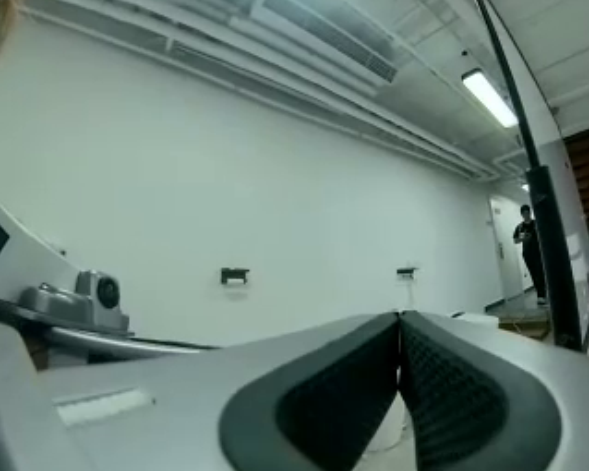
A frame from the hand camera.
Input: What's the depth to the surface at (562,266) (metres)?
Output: 0.26 meters
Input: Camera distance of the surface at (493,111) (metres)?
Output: 1.99 meters
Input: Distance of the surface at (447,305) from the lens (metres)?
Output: 2.99 meters
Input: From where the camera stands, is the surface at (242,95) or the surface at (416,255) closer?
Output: the surface at (242,95)
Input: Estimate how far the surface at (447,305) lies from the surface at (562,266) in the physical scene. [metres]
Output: 3.19 meters
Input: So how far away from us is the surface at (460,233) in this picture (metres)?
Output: 3.45 meters
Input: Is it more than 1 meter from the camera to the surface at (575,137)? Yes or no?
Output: yes
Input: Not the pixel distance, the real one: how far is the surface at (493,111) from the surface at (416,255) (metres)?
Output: 1.77 meters
